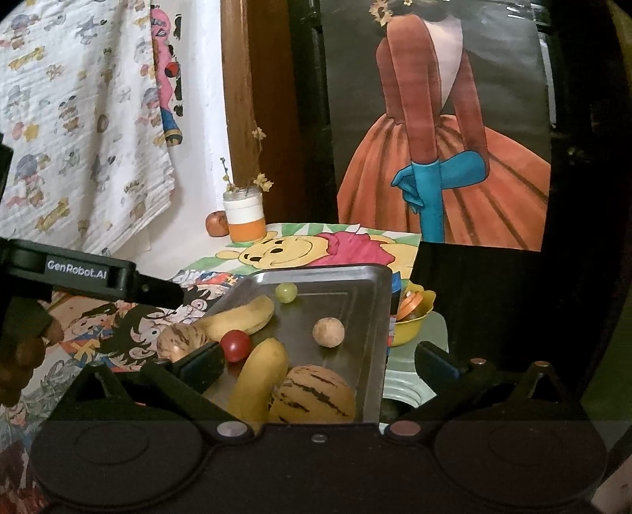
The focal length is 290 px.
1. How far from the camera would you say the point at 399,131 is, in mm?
680 millimetres
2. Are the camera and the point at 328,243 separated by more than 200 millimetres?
yep
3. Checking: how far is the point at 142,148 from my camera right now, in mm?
463 millimetres
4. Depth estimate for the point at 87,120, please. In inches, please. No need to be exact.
13 inches
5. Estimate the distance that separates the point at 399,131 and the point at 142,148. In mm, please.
601 millimetres
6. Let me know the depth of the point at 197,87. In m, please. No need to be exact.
0.58 metres
